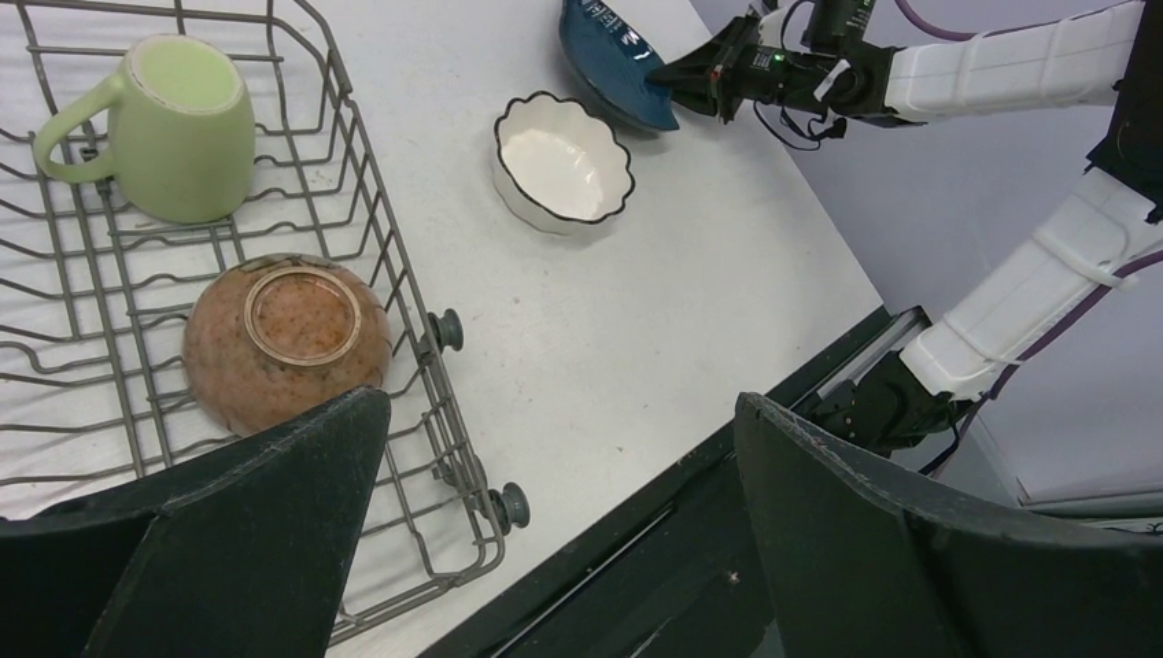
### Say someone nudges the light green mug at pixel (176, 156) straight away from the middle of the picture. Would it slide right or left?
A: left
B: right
A

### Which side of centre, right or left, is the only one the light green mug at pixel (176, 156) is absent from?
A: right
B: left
A

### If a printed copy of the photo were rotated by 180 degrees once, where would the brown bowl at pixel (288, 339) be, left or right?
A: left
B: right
B

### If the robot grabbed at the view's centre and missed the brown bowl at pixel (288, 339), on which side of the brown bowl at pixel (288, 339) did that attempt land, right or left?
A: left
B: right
B

